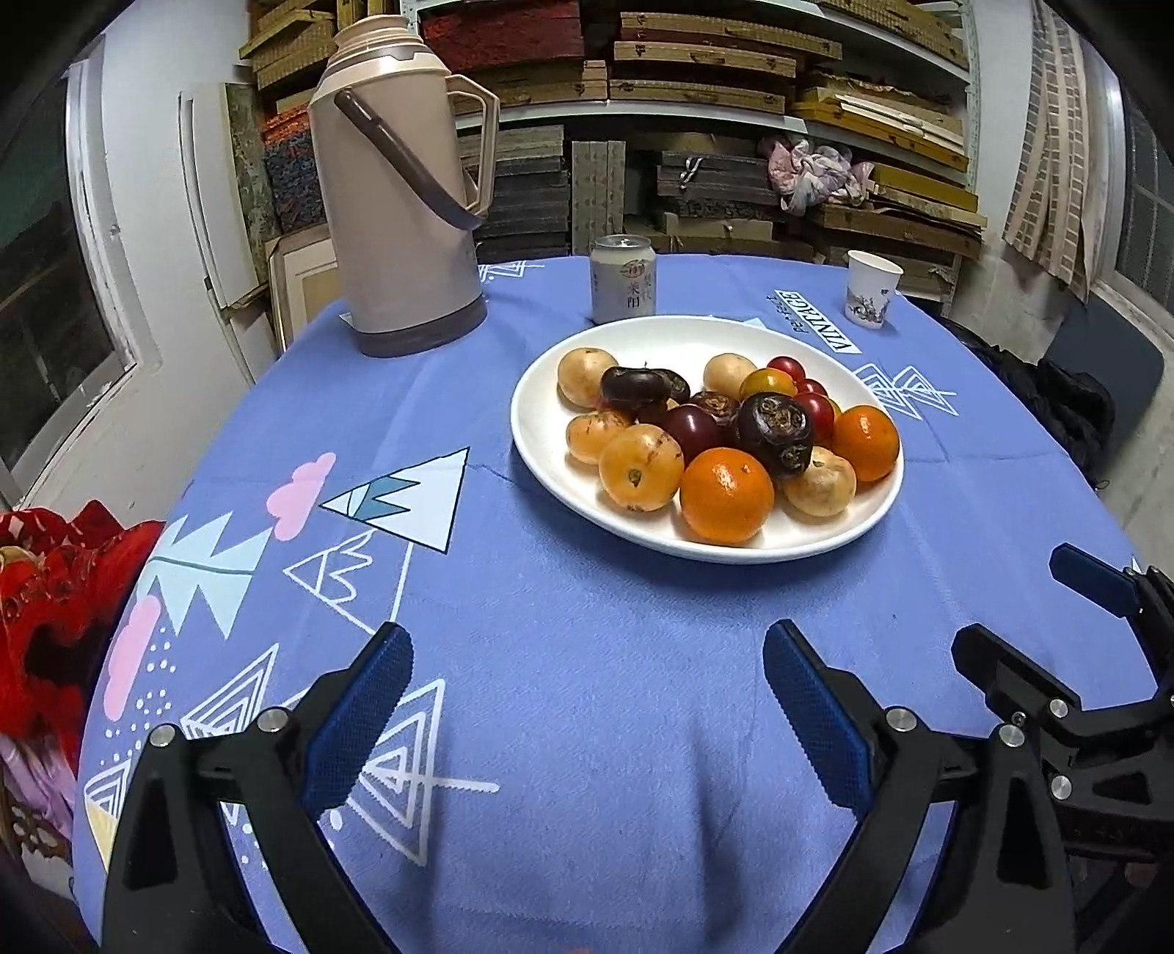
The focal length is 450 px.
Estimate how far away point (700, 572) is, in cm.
22.6
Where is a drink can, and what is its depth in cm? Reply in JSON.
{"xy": [621, 260], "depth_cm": 37.2}
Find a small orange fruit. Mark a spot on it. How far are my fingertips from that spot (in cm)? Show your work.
Where the fingertips would meet: at (588, 617), depth ~ 13.1 cm
Small orange fruit: at (727, 492), depth ~ 20.4 cm
Ahead = object depth - fingertip depth = 20.4 - 13.1 = 7.3 cm
Right of the fingertips ~ 6.5 cm
Down from the fingertips ~ -3.8 cm
Total distance = sqrt(ahead**2 + right**2 + down**2) = sqrt(7.3**2 + 6.5**2 + (-3.8)**2) = 10.5 cm
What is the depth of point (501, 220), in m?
1.191
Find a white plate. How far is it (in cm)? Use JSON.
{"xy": [679, 343], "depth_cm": 36.4}
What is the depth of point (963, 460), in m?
0.277
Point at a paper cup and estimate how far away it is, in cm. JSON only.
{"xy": [874, 276], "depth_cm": 40.0}
